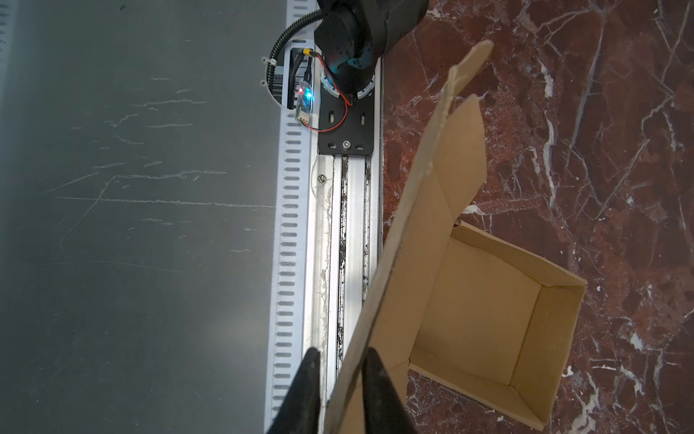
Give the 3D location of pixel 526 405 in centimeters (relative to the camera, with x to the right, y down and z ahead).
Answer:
(21.1, 19.5, 27.2)

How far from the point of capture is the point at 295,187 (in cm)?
30.5

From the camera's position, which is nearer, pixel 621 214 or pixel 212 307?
pixel 212 307

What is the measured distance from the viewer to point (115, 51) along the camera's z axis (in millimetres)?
309

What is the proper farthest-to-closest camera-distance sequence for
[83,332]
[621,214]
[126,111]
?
[621,214] > [126,111] > [83,332]

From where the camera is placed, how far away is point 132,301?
0.930 ft

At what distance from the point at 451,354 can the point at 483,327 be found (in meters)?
0.053

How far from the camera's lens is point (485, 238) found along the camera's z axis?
272mm

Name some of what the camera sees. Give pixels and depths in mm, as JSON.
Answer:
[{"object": "aluminium rail", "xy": [348, 225], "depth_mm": 307}]

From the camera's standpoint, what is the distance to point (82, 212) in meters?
0.289

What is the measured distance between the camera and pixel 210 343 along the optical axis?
284 millimetres

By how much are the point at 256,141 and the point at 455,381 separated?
1.125 ft

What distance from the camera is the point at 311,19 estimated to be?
31.1 cm

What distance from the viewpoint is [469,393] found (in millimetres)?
248

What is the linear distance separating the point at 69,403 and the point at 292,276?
274 mm

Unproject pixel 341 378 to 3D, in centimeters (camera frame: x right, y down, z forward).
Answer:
(0.1, 5.4, 8.7)

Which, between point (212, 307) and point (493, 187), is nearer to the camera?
point (212, 307)

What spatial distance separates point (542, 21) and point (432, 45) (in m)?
0.170
